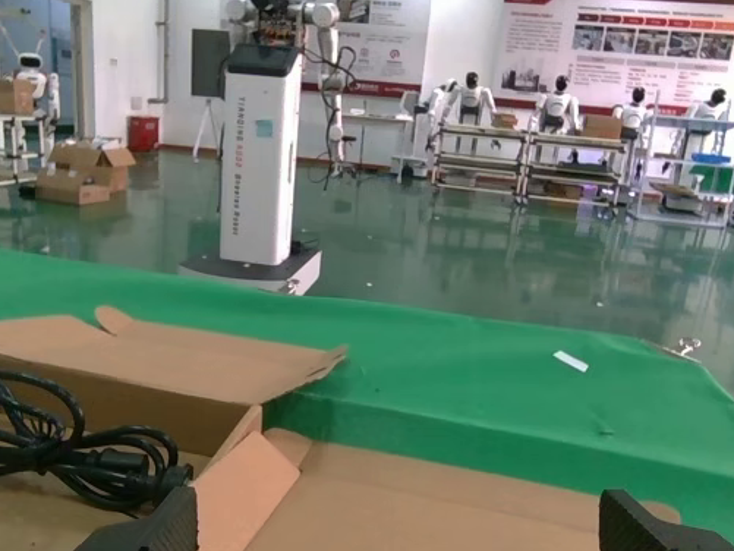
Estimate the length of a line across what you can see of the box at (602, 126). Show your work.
Real size ≈ 36.5 cm
Endpoints: (583, 124), (621, 129)
Apparent size = √((621 − 583)² + (129 − 124)²) = 38 px
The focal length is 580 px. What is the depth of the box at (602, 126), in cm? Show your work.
Depth = focal length × real size ÷ apparent size = 580 × 36.5 ÷ 38 = 557.1 cm
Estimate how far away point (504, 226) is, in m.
4.957
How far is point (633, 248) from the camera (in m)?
4.574
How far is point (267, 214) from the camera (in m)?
2.603
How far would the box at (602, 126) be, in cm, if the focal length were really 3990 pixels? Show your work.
Depth = focal length × real size ÷ apparent size = 3990 × 36.5 ÷ 38 = 3832.5 cm
